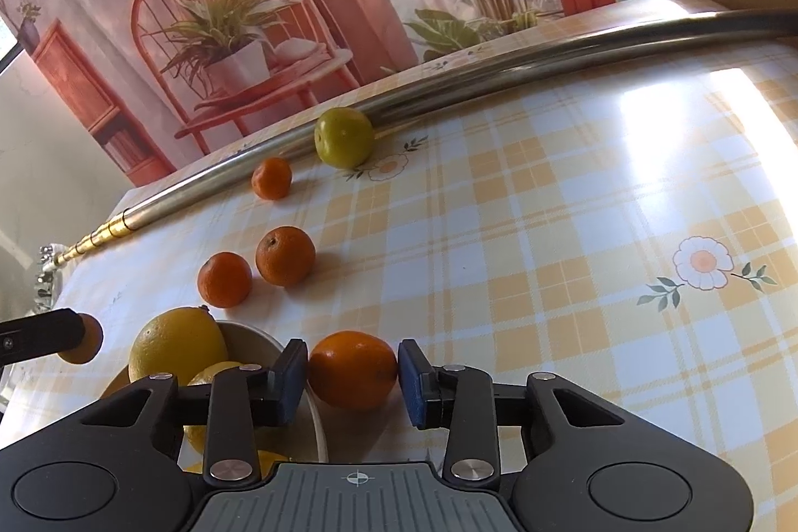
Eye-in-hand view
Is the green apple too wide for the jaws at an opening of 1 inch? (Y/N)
Y.
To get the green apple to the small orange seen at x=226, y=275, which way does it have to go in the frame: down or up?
Down.
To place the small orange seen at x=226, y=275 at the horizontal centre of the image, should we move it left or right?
Right.
